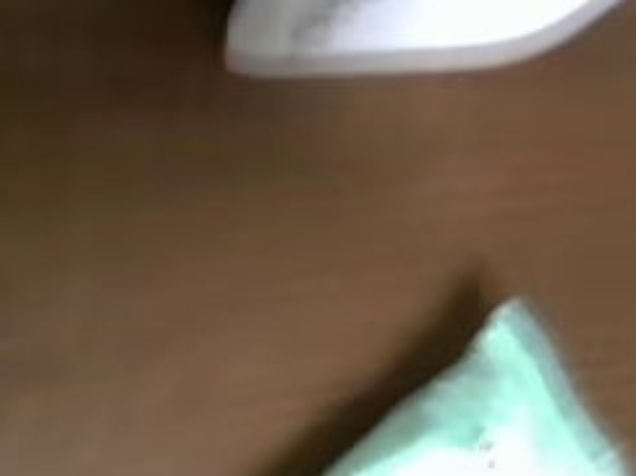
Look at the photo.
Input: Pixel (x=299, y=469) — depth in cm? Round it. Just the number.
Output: 19
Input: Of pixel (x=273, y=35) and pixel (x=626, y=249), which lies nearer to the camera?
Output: pixel (x=273, y=35)
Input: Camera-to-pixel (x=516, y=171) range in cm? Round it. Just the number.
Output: 21
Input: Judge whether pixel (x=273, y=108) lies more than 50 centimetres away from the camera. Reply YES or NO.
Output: NO
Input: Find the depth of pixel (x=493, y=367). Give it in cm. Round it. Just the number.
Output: 19
